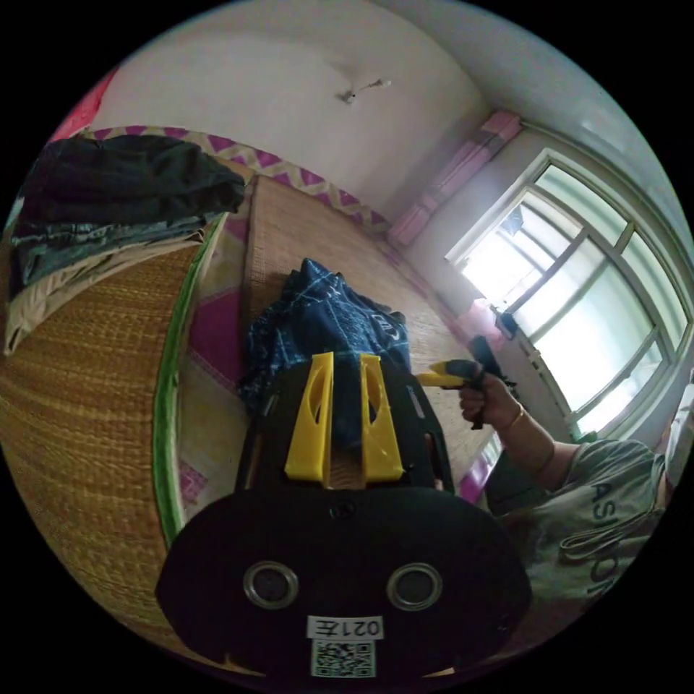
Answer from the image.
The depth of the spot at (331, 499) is 5 centimetres.
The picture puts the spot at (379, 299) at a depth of 82 centimetres.
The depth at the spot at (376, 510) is 5 centimetres.
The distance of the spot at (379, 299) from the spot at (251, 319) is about 57 centimetres.
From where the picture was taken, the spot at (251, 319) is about 36 centimetres away.
